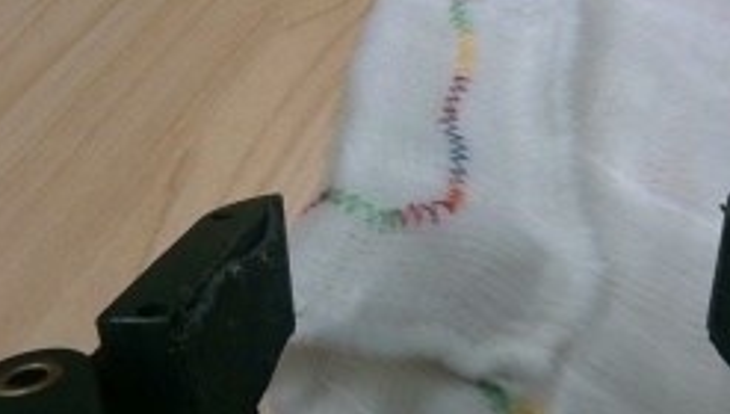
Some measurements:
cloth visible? Yes
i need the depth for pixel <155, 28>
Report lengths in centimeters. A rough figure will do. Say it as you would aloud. Nineteen centimetres
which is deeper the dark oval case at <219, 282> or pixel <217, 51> Not in this picture
